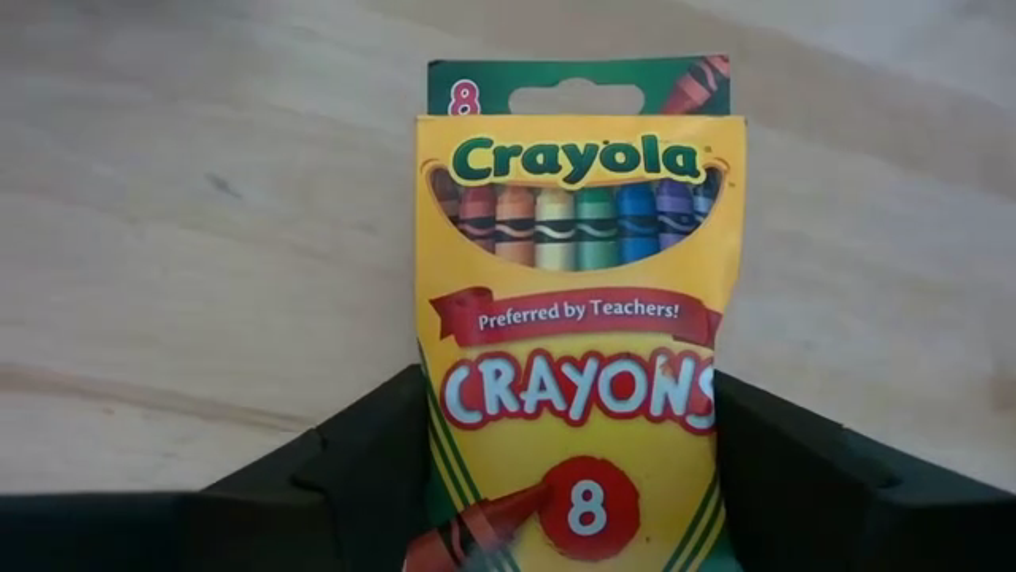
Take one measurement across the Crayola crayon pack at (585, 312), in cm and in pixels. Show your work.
Actual size ≈ 5.8 cm
Edge pixels: (417, 309), (721, 316)
Size in the image = √((721 − 417)² + (316 − 309)²) = 304 px
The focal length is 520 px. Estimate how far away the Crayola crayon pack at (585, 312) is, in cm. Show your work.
Distance from the camera = focal length × actual size ÷ size in the image = 520 × 5.8 ÷ 304 = 9.9 cm
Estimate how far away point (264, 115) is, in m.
0.172
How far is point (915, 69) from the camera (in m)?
0.226
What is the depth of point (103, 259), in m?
0.152
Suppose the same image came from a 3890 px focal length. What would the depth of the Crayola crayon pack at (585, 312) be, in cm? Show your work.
Distance from the camera = focal length × actual size ÷ size in the image = 3890 × 5.8 ÷ 304 = 74.2 cm
